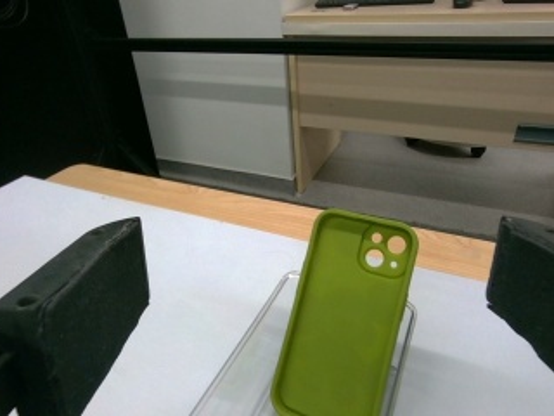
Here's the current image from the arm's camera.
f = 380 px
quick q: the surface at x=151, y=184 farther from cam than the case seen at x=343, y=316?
Yes

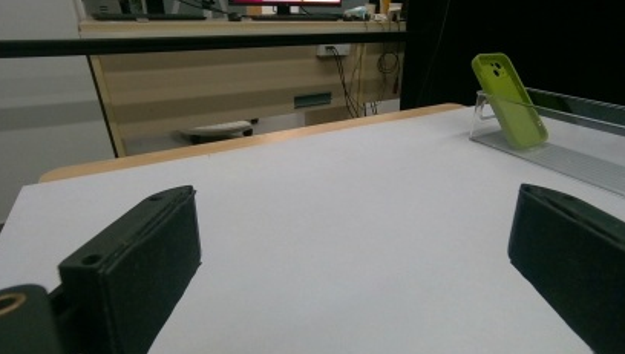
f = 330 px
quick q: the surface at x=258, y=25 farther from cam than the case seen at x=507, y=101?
Yes

